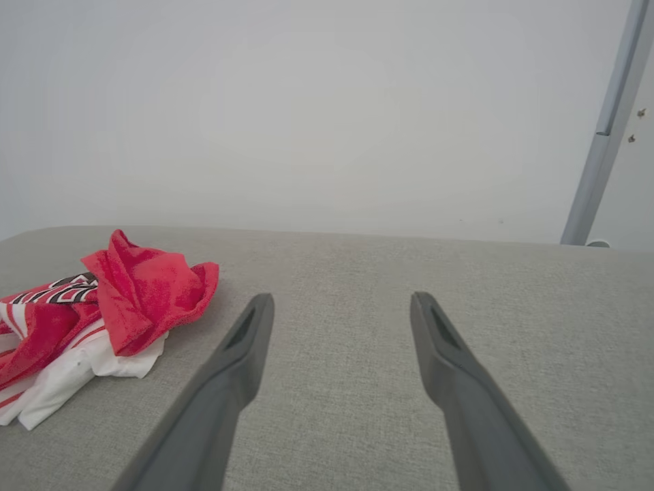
Question: Say how far the point at (106,260) is from the garment located at (144,293).
A) 5.3 centimeters B) 3.2 centimeters C) 1.2 centimeters D) 2.0 centimeters
Answer: A) 5.3 centimeters

Question: The garment located at (144,293) — depth?
A) 16.2 centimeters B) 5.8 centimeters C) 27.0 centimeters D) 9.7 centimeters
Answer: C) 27.0 centimeters

Question: What distance is there between the point at (183,17) and the point at (212,65)?
A) 14.0 centimeters B) 25.2 centimeters C) 7.7 centimeters D) 45.5 centimeters
Answer: C) 7.7 centimeters

Question: depth from camera for the point at (489,157)
A) 27.4 centimeters B) 99.6 centimeters C) 14.4 centimeters D) 52.2 centimeters
Answer: D) 52.2 centimeters

Question: Depth order question: does the point at (649,80) come after the point at (106,260) going away from the camera?
A) No B) Yes
Answer: B) Yes

Question: From this vantage point, how far off is the point at (336,471)?
A) 38.1 centimeters B) 19.7 centimeters
Answer: B) 19.7 centimeters

Question: Camera distance of the point at (385,163)?
A) 56.2 centimeters B) 36.7 centimeters
Answer: A) 56.2 centimeters

Question: what depth is the point at (183,17) at
A) 51.6 centimeters B) 24.0 centimeters
Answer: A) 51.6 centimeters

